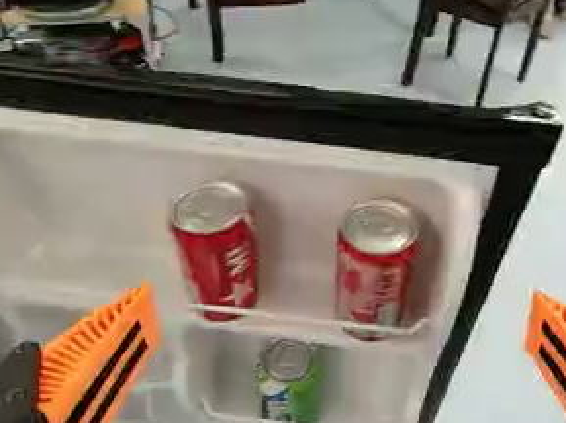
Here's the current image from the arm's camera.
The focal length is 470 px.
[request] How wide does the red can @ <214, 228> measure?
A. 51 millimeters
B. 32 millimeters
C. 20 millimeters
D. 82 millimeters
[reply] A
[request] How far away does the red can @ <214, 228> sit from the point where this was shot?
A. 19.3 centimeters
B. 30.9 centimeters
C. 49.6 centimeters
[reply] B
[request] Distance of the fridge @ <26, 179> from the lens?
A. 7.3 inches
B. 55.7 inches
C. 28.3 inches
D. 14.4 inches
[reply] D
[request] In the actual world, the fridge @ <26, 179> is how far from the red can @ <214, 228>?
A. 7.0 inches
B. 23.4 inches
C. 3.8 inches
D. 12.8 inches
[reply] A
